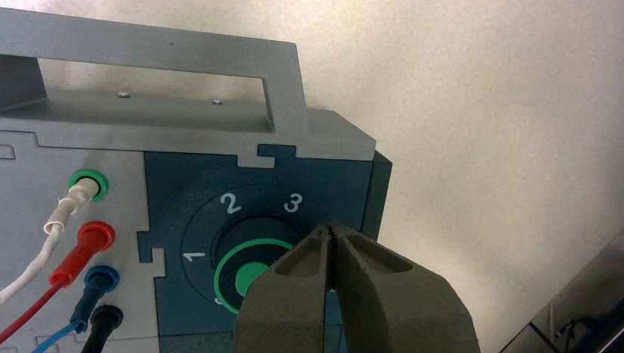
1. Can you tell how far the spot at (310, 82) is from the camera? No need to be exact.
0.22 metres
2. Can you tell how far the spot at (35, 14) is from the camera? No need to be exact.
0.11 metres
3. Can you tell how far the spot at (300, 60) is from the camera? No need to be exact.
0.21 metres
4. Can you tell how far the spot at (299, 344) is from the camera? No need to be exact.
0.07 metres
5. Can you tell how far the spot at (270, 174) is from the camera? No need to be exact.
0.15 metres
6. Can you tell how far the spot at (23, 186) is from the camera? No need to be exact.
0.13 metres
